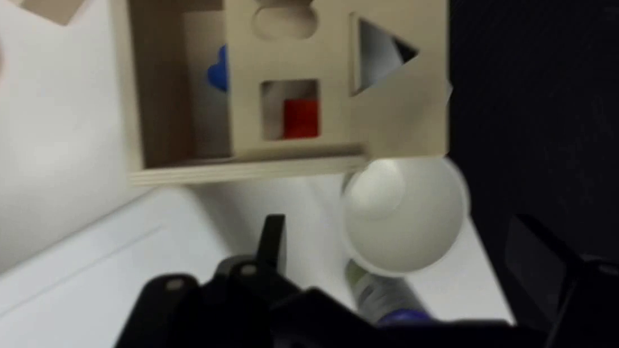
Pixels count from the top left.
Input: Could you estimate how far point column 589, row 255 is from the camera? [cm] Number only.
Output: 118.1
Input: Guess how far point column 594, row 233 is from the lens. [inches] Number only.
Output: 46.5
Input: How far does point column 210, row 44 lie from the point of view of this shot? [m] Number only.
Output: 0.367
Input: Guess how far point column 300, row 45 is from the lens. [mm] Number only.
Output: 247
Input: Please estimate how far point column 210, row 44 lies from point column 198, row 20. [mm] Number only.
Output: 22
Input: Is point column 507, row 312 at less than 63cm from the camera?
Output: Yes
